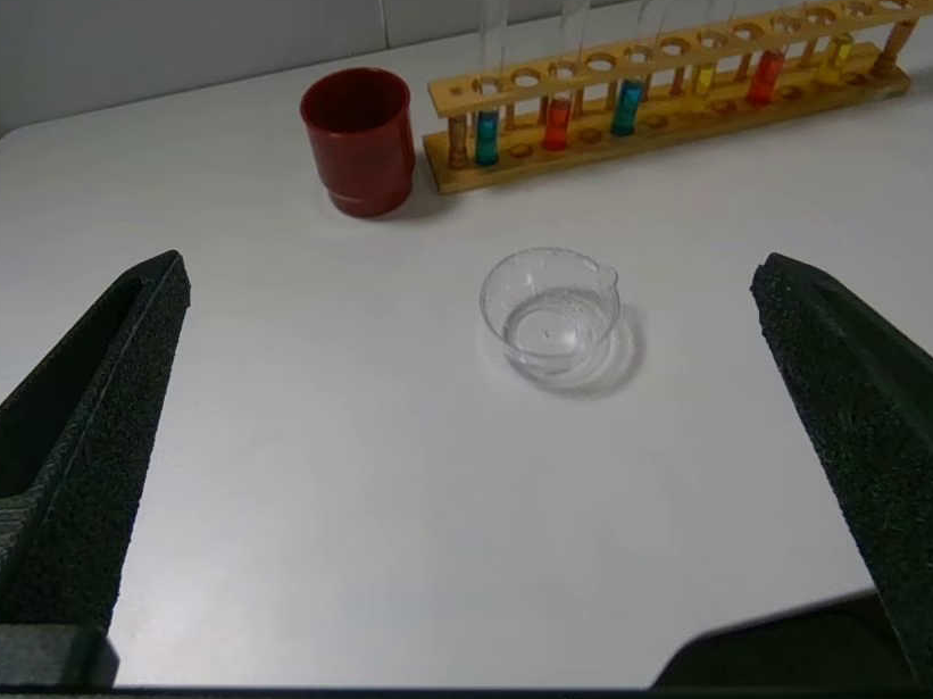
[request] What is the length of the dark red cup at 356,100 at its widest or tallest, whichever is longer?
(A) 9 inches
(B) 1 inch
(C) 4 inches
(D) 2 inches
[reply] C
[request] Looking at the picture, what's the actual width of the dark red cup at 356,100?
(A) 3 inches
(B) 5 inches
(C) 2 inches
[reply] A
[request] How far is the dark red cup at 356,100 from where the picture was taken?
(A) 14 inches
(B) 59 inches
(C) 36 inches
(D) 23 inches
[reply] D
